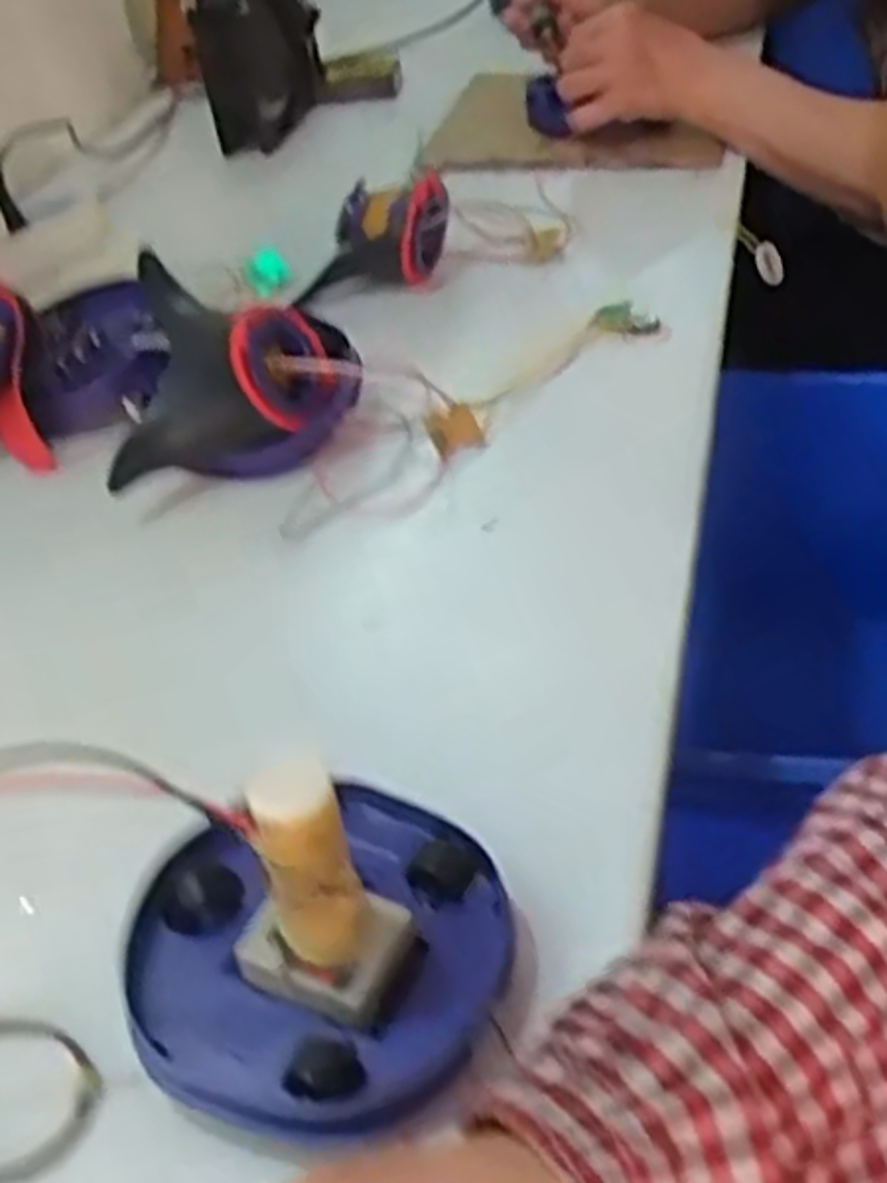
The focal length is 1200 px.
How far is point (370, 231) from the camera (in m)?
0.705
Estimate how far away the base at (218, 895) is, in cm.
33.5
